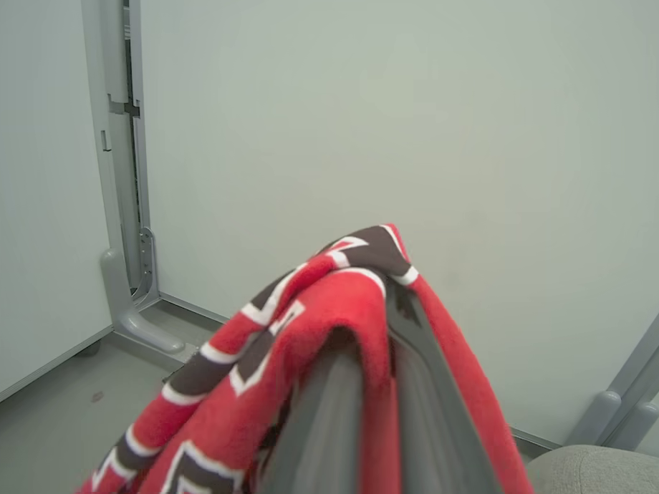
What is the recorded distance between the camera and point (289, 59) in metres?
0.559

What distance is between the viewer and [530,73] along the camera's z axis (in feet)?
1.448

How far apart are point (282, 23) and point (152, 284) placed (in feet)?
2.137

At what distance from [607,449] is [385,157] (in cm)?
48.2

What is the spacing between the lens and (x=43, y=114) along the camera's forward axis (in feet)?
1.728

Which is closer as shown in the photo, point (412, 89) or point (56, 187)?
point (412, 89)

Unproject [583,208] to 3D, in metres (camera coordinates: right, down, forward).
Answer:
(0.377, -0.057, 0.481)

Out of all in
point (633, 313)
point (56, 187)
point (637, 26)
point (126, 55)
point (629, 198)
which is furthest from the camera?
point (126, 55)

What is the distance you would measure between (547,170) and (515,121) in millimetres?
87

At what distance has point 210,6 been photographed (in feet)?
1.872

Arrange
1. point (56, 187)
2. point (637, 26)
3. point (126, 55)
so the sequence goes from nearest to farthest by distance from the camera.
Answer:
1. point (637, 26)
2. point (56, 187)
3. point (126, 55)

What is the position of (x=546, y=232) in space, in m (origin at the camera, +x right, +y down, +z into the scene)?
(0.338, -0.022, 0.512)

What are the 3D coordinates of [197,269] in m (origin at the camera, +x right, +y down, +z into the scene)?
(-0.294, 0.051, 0.821)

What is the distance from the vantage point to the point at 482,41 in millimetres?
448

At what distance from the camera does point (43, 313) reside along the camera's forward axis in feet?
2.047

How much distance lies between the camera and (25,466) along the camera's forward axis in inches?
22.88

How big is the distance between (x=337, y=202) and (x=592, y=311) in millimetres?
464

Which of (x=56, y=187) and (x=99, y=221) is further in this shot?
(x=99, y=221)

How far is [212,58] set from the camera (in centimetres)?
60.8

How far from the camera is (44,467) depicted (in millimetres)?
583

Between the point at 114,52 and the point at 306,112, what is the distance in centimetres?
35.6

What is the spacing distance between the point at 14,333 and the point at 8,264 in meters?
0.120
